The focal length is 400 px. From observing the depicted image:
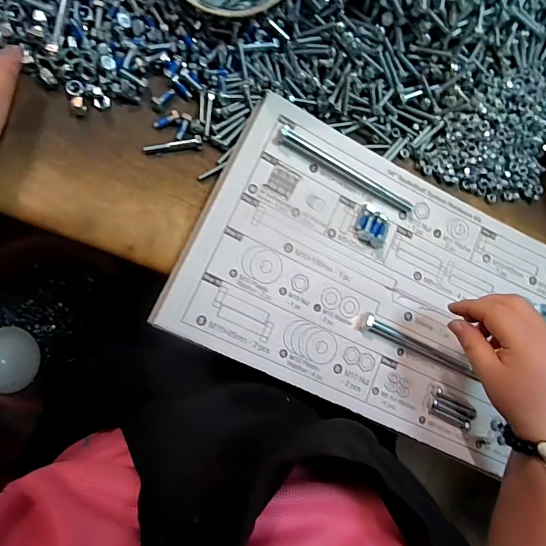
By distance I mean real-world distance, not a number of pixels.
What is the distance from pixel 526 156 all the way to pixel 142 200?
1.345ft

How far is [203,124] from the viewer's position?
1.271ft

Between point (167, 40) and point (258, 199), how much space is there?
177 mm

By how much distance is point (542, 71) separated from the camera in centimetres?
42.9

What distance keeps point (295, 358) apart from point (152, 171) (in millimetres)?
222

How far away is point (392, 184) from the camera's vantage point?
0.406 m

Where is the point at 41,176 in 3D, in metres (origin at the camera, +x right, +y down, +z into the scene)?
(-0.211, -0.088, 0.367)

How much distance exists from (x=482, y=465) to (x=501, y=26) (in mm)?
426

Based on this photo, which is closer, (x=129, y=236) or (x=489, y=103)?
(x=129, y=236)

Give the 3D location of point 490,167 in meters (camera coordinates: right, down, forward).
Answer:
(0.236, -0.114, 0.436)

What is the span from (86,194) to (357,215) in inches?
10.08

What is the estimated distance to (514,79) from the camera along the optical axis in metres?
0.420

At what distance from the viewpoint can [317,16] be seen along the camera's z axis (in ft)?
1.305

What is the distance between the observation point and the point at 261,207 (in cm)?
37.1

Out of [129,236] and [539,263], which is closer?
[129,236]

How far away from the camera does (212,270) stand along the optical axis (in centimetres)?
35.3

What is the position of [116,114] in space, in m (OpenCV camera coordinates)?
(-0.149, -0.151, 0.384)

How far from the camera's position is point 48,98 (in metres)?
0.372

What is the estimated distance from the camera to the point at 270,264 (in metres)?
0.369

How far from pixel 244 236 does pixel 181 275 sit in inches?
2.62

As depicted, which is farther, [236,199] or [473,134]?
[473,134]
